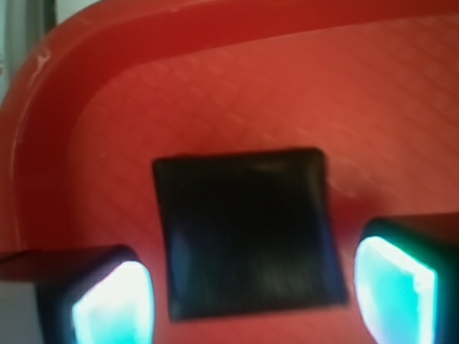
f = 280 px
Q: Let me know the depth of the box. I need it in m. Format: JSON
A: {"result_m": 0.066}
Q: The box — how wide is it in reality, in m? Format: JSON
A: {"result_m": 0.040}
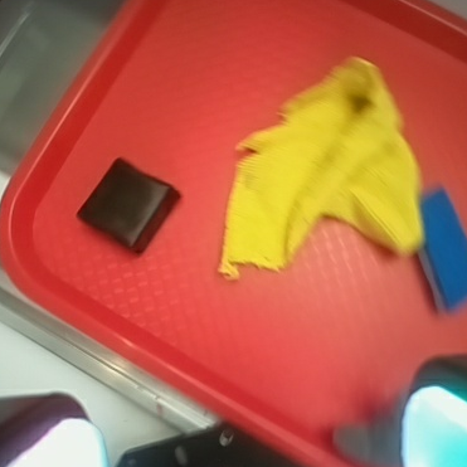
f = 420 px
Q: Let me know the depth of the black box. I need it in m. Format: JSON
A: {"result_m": 0.241}
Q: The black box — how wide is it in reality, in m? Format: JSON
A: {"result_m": 0.043}
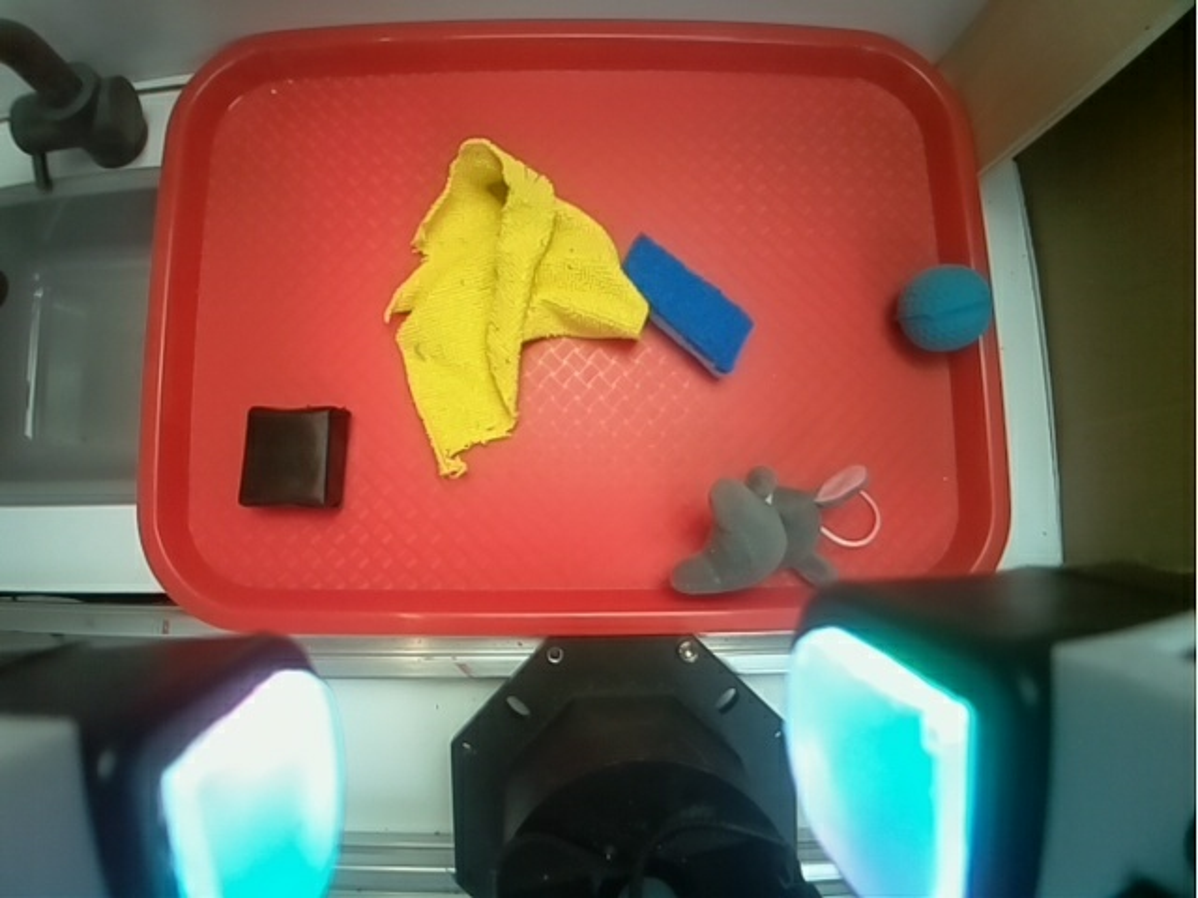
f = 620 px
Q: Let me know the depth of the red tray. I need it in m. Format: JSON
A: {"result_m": 0.286}
